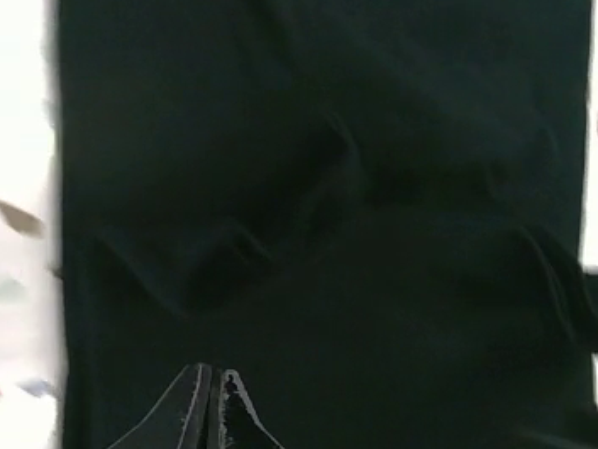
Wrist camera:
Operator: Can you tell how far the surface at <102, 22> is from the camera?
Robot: The depth is 228 millimetres.
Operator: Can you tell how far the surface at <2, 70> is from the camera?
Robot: The depth is 217 millimetres.
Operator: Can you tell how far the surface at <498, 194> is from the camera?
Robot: The depth is 280 millimetres.
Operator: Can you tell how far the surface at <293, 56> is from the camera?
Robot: The depth is 259 millimetres.
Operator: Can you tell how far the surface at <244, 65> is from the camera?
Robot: The depth is 250 millimetres.
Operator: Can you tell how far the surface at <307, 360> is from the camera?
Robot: The depth is 265 millimetres.
